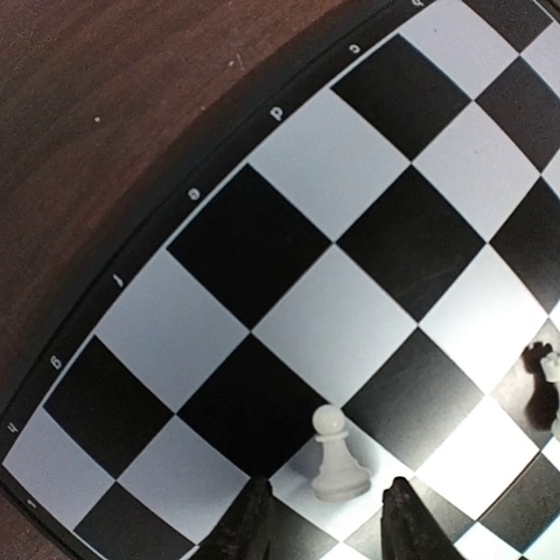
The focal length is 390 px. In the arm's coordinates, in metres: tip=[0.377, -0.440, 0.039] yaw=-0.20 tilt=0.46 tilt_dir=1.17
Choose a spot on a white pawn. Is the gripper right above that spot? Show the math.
White pawn: pixel (341, 481)
Where the gripper would land: (329, 494)
Error right in the picture ≈ 0.003 m
Error up in the picture ≈ 0.005 m
Picture right, in the arm's axes = (cos(yaw), sin(yaw)) = (cos(-0.20), sin(-0.20)) = (0.980, -0.199)
Picture up, in the arm's axes = (-sin(yaw), cos(yaw)) = (0.199, 0.980)
Move = error right × picture right + error up × picture up = 0.003 × (0.980, -0.199) + 0.005 × (0.199, 0.980) = (0.004, 0.004) m
Target = tip + move = (0.377, -0.440) + (0.004, 0.004) = (0.381, -0.436) m
Length of the move = √(0.004² + 0.004²) = 0.006 m
Lined up (within 0.02 m)? 0.006 < 0.02, so yes
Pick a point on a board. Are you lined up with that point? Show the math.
Board: pixel (455, 195)
Where the gripper would land: (329, 494)
Error right in the picture ≈ 0.037 m
Error up in the picture ≈ 0.081 m
Picture right, in the arm's axes = (cos(yaw), sin(yaw)) = (cos(-0.20), sin(-0.20)) = (0.980, -0.199)
Picture up, in the arm's axes = (-sin(yaw), cos(yaw)) = (0.199, 0.980)
Move = error right × picture right + error up × picture up = 0.037 × (0.980, -0.199) + 0.081 × (0.199, 0.980) = (0.052, 0.072) m
Target = tip + move = (0.377, -0.440) + (0.052, 0.072) = (0.429, -0.368) m
Length of the move = √(0.052² + 0.072²) = 0.089 m
Lined up (within 0.02 m)? 0.089 ≥ 0.02, so no
